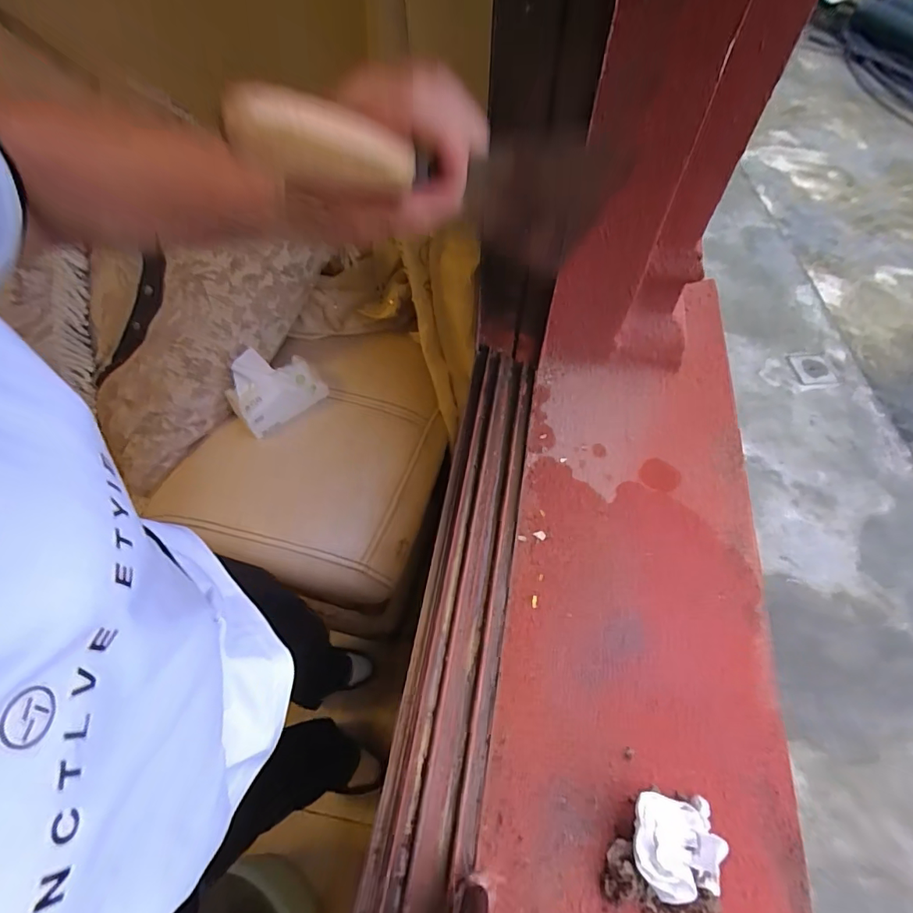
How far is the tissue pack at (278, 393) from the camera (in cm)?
87.6
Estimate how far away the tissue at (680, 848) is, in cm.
36.0
